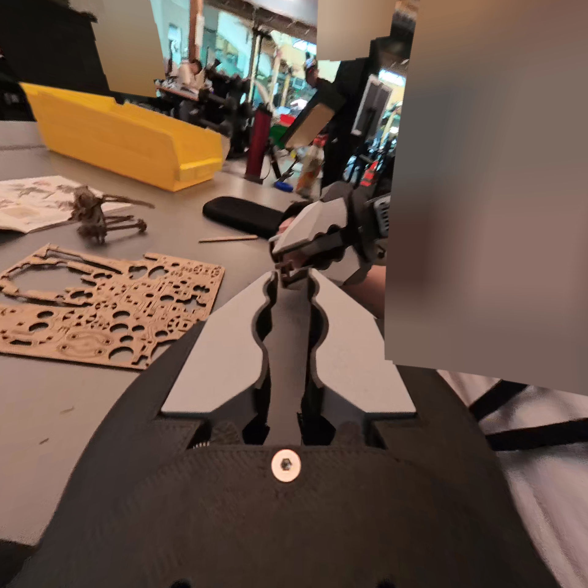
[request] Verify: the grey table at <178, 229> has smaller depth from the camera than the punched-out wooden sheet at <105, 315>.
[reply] no
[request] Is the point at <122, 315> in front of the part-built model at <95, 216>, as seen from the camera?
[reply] yes
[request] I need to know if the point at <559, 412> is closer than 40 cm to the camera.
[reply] yes
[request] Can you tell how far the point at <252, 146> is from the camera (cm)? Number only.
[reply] 88.5
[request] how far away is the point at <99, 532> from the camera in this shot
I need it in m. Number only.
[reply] 0.042
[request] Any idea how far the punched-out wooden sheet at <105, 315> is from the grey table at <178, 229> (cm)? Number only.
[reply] 20.5
